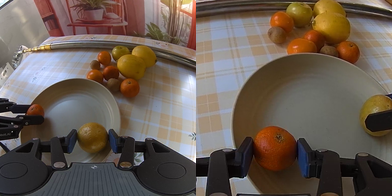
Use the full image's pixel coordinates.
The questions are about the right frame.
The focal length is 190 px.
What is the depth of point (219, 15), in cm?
30.8
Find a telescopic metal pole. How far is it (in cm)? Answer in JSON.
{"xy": [226, 8], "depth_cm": 29.9}
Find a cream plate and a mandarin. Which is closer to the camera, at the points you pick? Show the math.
Cream plate: at (317, 88), depth ≈ 22.1 cm
Mandarin: at (275, 148), depth ≈ 12.3 cm
Comparison: 12.3 < 22.1
Closer to the camera: mandarin
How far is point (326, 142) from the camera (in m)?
0.184
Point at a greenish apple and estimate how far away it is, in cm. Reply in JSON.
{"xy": [300, 14], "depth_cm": 28.6}
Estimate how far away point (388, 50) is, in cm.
31.2
